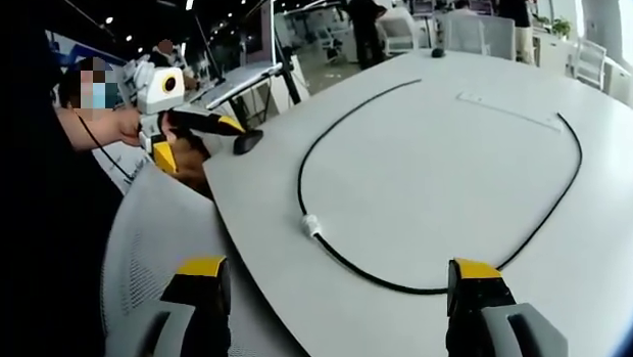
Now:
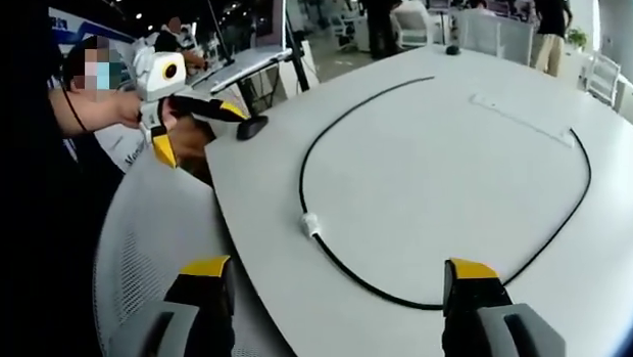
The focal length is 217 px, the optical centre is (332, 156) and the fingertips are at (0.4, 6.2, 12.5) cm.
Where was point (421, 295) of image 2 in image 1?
[421, 281]
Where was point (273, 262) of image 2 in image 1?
[277, 264]
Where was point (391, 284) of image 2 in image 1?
[391, 275]
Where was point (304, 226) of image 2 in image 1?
[305, 227]
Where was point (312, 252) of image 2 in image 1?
[314, 250]
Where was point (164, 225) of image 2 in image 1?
[169, 237]
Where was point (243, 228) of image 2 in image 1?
[246, 236]
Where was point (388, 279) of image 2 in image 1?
[388, 269]
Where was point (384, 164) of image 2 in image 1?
[379, 163]
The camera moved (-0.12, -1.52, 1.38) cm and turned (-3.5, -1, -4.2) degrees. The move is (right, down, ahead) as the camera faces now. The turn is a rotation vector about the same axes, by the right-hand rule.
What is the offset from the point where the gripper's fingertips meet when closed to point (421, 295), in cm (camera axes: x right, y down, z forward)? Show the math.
In image 1: (421, 281)
Lens distortion: too large to triangulate
Depth by eye ≈ 17.1 cm
Right of the camera ≈ 8.9 cm
Down from the camera ≈ 13.9 cm
Offset = (right, down, depth) - fingertips = (8.9, 13.9, 17.1) - (0.4, 6.2, 12.5) = (8.5, 7.7, 4.6) cm
Between the fingers? no
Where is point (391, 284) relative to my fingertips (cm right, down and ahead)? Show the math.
In image 1: (391, 275)
Lens distortion: too large to triangulate
Depth by eye ≈ 18.9 cm
Right of the camera ≈ 6.1 cm
Down from the camera ≈ 13.2 cm
Offset = (right, down, depth) - fingertips = (6.1, 13.2, 18.9) - (0.4, 6.2, 12.5) = (5.7, 7.0, 6.4) cm
Between the fingers? no
